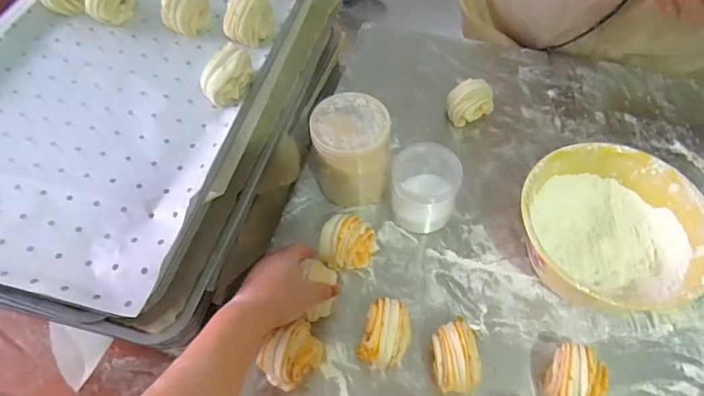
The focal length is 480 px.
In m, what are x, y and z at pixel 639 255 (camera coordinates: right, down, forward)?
(0.345, 0.069, 0.576)

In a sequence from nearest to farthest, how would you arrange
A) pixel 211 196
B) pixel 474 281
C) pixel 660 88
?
pixel 211 196, pixel 474 281, pixel 660 88

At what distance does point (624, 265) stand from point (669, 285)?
0.056 m

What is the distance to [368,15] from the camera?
215.9cm

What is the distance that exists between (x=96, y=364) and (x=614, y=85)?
87.1cm

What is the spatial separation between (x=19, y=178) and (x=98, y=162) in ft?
0.289

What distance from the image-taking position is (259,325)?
43.7 cm

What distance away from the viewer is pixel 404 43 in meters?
0.847

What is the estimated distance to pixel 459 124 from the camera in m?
0.720

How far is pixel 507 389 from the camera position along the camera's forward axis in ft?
1.682

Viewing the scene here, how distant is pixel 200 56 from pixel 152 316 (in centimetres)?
36.7

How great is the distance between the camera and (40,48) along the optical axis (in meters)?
0.683

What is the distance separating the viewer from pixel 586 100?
75.1 centimetres

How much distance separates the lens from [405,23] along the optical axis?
7.408 feet

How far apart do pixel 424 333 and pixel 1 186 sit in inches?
20.00

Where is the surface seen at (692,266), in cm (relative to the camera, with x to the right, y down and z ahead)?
(36.6, 7.4, 51.6)

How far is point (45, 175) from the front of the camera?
55.1cm

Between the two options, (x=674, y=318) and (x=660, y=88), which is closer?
(x=674, y=318)

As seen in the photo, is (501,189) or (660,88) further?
(660,88)

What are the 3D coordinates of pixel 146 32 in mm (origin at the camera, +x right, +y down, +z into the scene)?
(-296, -239, 692)

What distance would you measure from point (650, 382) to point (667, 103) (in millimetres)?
445

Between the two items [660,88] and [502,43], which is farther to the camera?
[502,43]

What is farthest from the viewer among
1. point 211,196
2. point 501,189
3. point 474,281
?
point 501,189
